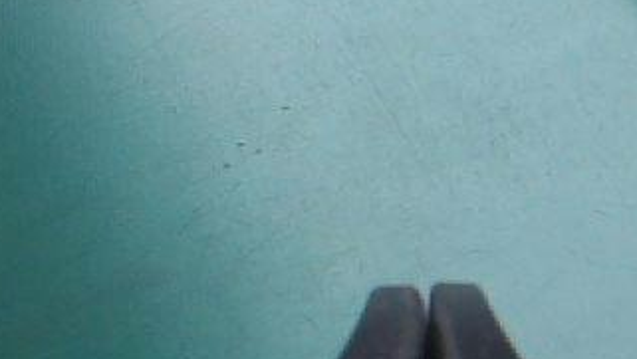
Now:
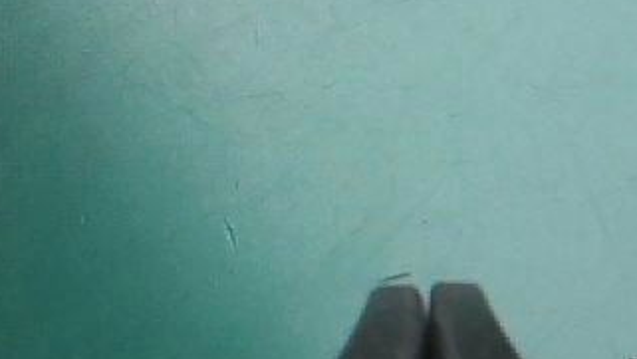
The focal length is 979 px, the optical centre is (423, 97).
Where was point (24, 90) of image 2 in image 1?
[190, 283]
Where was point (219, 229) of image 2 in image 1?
out of view
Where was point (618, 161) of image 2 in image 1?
out of view
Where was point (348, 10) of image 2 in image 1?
[429, 254]
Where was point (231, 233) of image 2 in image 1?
out of view
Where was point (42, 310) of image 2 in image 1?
out of view
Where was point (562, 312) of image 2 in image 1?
out of view
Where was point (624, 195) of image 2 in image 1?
out of view
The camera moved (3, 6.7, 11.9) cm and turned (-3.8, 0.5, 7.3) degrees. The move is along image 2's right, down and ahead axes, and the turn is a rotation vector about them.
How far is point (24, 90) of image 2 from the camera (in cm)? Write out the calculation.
Same point in image 1: (190, 283)
Lens distortion: small
Corrected for the turn = (190, 283) rotated by (3.8, -0.5, -7.3) degrees = (205, 245)
Disparity in x = 205 - 24 = 181 px
Pixels from centre = 205 - 423 = -218 px
Depth = (focal length * move right - pixels from centre * move ahead) / disparity = (979 * 3 - (-218) * 11.9) / 181 = (2937 - (-2594.2)) / 181 = 5531.2 / 181 = 30.6 cm
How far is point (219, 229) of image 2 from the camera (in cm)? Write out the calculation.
Same point in image 1: out of view, so can't triangulate
Depth: about 27.4 cm
